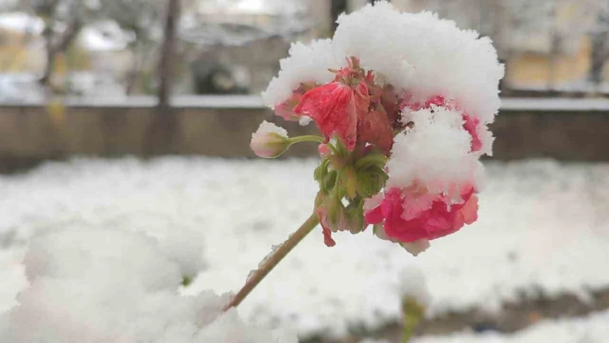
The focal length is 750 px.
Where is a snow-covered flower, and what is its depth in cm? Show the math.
Pixel: (338, 105)
Endpoints: (322, 134), (358, 61)
Apparent size = sqrt((358 - 322)^2 + (134 - 61)^2) = 81 px
True size: about 2.2 cm
Depth = focal length * true size / apparent size = 750 * 2.2 / 81 = 20.4 cm
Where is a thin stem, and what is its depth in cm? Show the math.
Pixel: (274, 259)
Endpoints: (225, 309), (316, 215)
Apparent size = sqrt((316 - 225)^2 + (309 - 215)^2) = 131 px
True size: about 4.2 cm
Depth = focal length * true size / apparent size = 750 * 4.2 / 131 = 24.0 cm
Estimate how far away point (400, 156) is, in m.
0.20
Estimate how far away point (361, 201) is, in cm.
22.2
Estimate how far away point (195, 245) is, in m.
0.31
